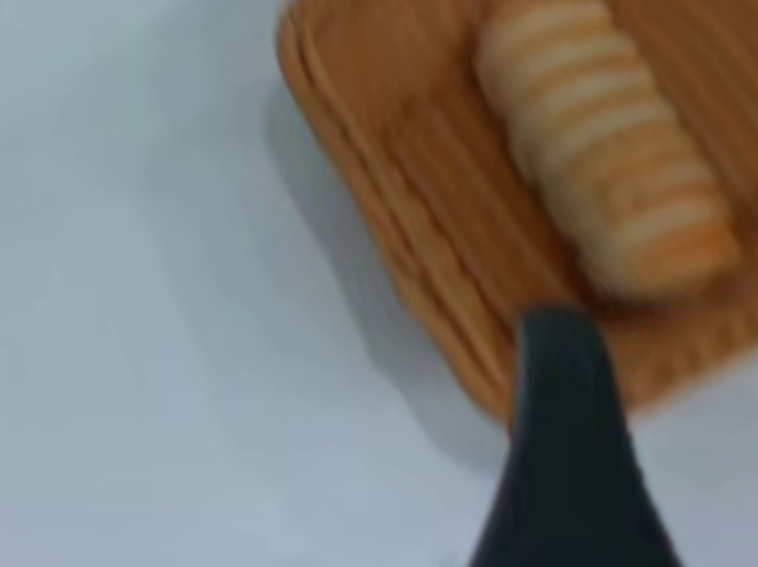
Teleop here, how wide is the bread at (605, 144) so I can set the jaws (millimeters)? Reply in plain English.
Side to side, the width of the bread at (605, 144) is about 63 millimeters.
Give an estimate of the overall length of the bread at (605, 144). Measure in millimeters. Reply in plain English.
The estimated length of the bread at (605, 144) is 141 millimeters.
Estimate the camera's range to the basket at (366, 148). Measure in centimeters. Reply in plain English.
In camera coordinates, the basket at (366, 148) has a depth of 42.0 centimeters.
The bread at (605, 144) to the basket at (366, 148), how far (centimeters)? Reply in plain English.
The segment joining the bread at (605, 144) and the basket at (366, 148) has a length of 10.2 centimeters.
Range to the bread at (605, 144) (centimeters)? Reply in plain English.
Seen from the camera, the bread at (605, 144) lies at a depth of 46.1 centimeters.
